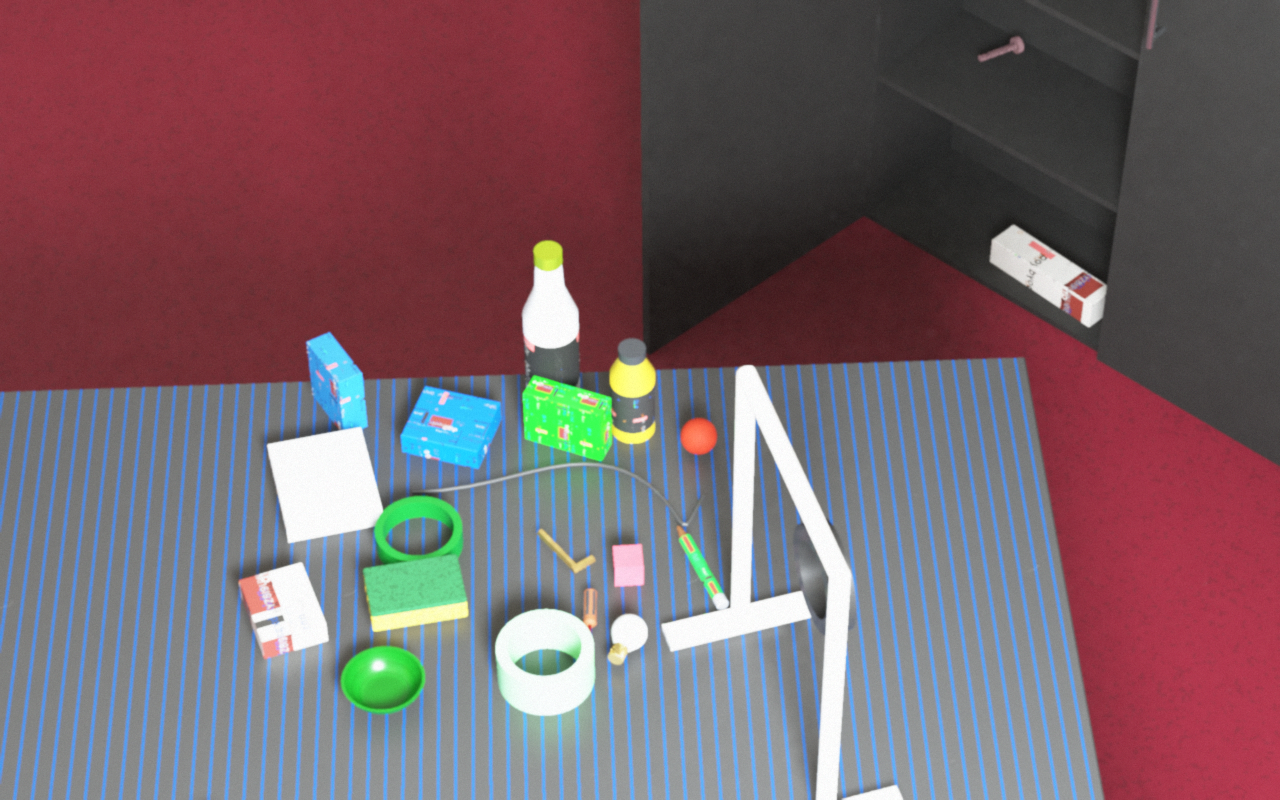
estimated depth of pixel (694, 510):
3.29 m
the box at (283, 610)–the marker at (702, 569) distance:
0.44 m
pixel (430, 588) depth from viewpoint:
3.19 m
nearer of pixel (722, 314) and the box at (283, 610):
The box at (283, 610)
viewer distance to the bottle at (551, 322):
3.29 m
